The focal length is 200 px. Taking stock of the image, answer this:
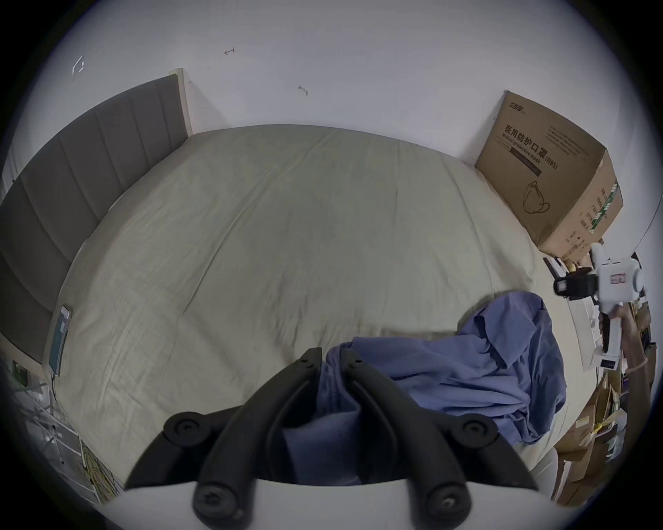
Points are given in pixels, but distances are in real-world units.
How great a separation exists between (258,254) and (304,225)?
0.313 feet

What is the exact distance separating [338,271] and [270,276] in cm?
9.8

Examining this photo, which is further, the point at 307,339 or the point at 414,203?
the point at 414,203

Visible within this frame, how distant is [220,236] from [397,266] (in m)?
0.300

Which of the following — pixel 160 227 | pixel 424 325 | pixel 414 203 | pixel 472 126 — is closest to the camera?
pixel 424 325

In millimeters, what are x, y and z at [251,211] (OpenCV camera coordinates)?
(-151, -103, 341)

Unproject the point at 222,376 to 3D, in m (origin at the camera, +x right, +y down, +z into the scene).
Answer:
(-0.126, 0.128, 0.180)

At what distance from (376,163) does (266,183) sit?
1.079 ft

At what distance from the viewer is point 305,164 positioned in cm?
46.9

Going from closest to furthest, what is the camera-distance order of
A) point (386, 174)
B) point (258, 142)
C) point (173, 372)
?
point (173, 372), point (386, 174), point (258, 142)

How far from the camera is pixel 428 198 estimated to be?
446 millimetres

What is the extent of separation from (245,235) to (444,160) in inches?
33.20

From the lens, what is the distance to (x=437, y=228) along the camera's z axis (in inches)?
14.79

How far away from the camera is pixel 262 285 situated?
25.7 cm

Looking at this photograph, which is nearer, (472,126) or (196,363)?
(196,363)

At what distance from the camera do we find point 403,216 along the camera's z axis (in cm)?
38.2

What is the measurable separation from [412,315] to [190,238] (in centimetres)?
38.7

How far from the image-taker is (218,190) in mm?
374

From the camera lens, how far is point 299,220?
338 millimetres

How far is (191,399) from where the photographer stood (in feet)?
0.510

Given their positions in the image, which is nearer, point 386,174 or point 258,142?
point 386,174

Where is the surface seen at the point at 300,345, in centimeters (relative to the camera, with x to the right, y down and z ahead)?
(-3.7, 9.4, 21.7)

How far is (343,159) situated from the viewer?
0.510 metres
